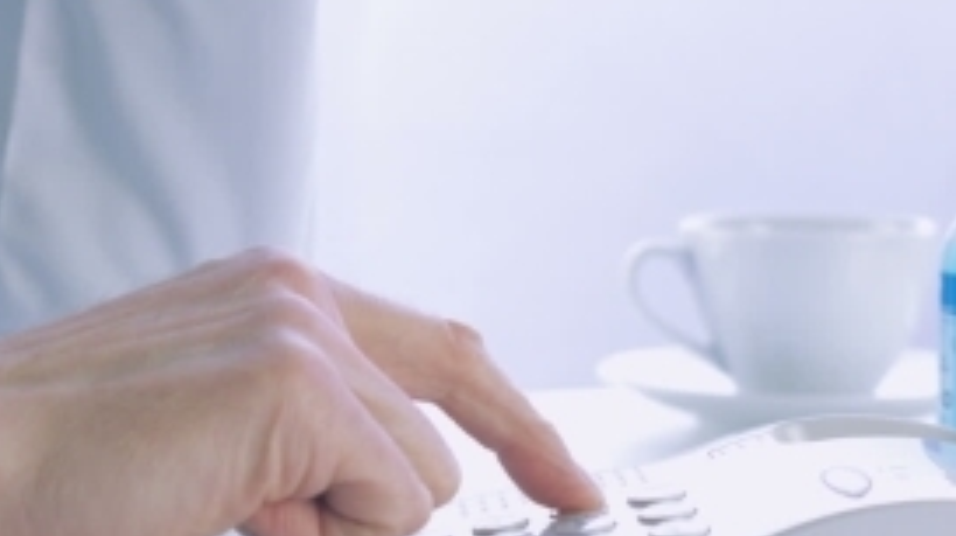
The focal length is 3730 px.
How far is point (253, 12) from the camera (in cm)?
129.8
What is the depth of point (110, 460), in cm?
93.8
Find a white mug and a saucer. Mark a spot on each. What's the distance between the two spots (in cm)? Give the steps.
White mug: pixel (796, 296), depth ≈ 135.3 cm
Saucer: pixel (761, 408), depth ≈ 133.9 cm
Difference in the image plane ≈ 4.3 cm
Depth difference = 135.3 - 133.9 = 1.4 cm
Distance = sqrt(difference in the image plane^2 + depth difference^2) = sqrt(4.3^2 + 1.4^2) = 4.5 cm
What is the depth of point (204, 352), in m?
0.963
